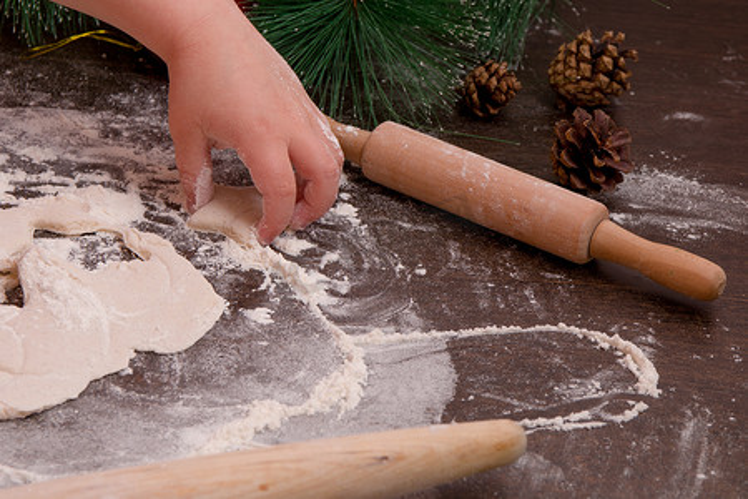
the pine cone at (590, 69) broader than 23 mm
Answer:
yes
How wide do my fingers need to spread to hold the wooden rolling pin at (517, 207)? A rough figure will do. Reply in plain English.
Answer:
About 34 mm, judging by the image.
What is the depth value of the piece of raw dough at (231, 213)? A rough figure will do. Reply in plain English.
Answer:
It's roughly 808 mm from the lens.
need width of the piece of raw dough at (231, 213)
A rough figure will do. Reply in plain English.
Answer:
I'd say 41 mm.
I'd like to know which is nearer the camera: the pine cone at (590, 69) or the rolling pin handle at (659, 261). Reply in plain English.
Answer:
The rolling pin handle, I think.
